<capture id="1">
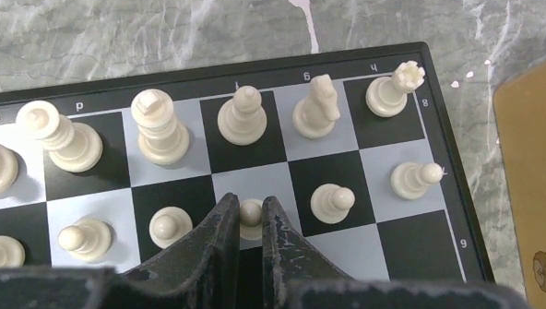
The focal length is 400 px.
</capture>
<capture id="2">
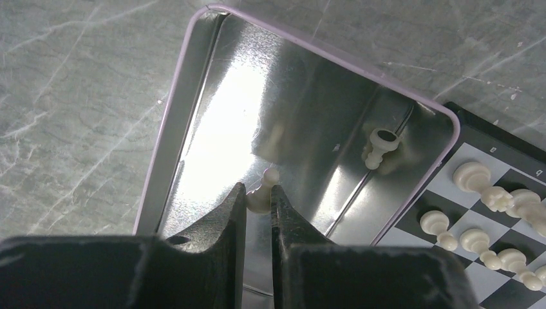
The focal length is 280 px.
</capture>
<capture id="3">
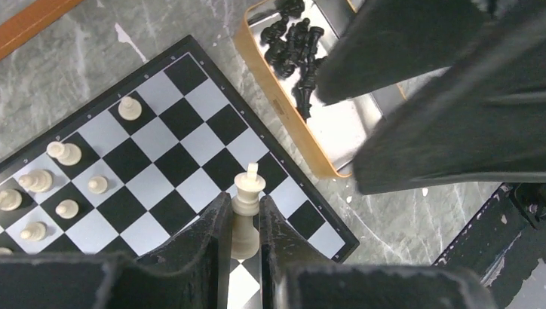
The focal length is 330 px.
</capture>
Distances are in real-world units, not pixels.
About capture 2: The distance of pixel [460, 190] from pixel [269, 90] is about 12.5 centimeters.
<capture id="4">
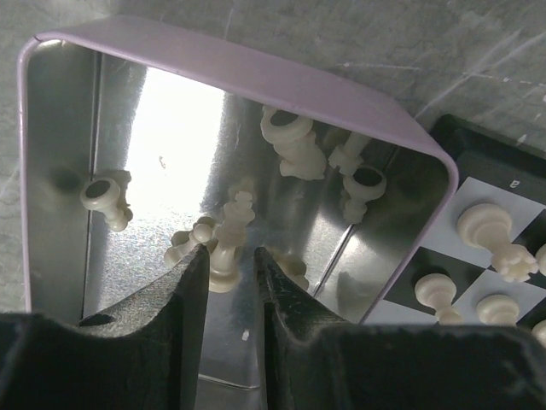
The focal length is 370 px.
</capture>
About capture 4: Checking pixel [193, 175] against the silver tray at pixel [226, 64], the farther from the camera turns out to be pixel [193, 175].
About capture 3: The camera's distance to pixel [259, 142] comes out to 33.3 centimeters.
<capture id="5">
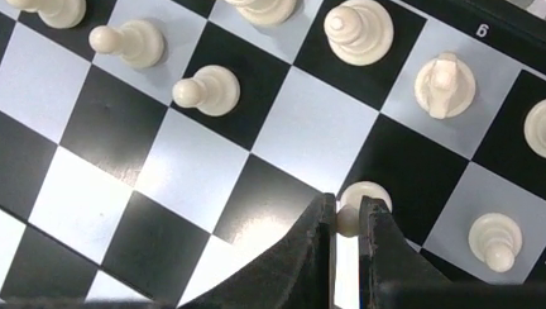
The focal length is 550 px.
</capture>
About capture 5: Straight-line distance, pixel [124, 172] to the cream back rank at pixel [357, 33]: 9.7 centimeters.
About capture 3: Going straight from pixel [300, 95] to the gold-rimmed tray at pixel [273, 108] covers 3.5 centimeters.
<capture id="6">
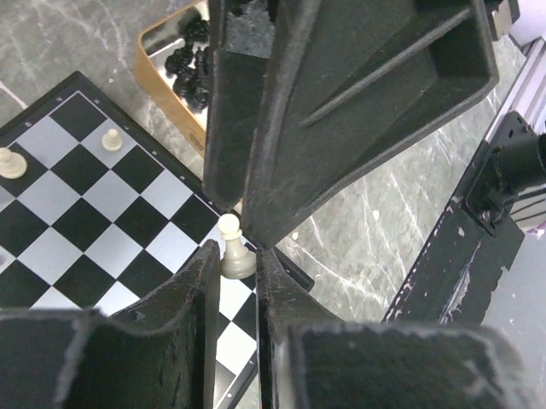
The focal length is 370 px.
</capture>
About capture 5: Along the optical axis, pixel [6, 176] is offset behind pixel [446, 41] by 5.8 centimeters.
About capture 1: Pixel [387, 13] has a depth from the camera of 20.7 centimeters.
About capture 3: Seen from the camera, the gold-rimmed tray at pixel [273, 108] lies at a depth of 35.9 centimeters.
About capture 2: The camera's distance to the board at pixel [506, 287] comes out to 19.1 centimeters.
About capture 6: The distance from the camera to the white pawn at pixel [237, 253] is 13.7 centimeters.
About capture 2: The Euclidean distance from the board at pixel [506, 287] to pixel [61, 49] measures 32.1 centimeters.
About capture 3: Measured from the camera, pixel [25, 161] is 26.7 centimeters away.
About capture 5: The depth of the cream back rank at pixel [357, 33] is 14.9 centimeters.
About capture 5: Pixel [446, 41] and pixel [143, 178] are 11.1 centimeters apart.
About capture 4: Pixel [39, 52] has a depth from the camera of 8.5 centimeters.
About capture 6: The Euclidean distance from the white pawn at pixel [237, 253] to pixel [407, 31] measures 8.9 centimeters.
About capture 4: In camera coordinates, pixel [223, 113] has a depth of 13.9 centimeters.
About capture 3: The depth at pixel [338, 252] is 34.7 centimeters.
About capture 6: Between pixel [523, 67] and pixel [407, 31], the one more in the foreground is pixel [407, 31].
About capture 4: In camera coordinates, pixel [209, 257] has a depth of 15.1 centimeters.
